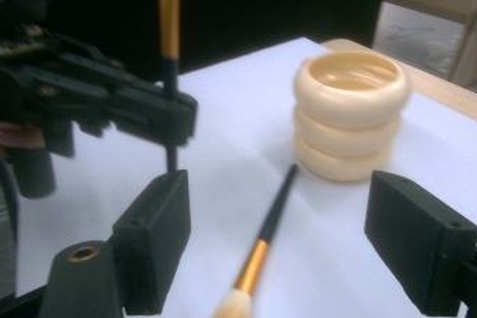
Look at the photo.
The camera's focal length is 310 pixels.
What's the grasp width for the cream holder at pixel (370, 101) in cm? A rough figure will do. Reply in plain English.
Answer:
Somewhere near 9 centimetres.
Of the two, the makeup brush at pixel (232, 314) and the cream holder at pixel (370, 101), which one is farther back? Reply in plain English.
Answer:
Looks like the cream holder.
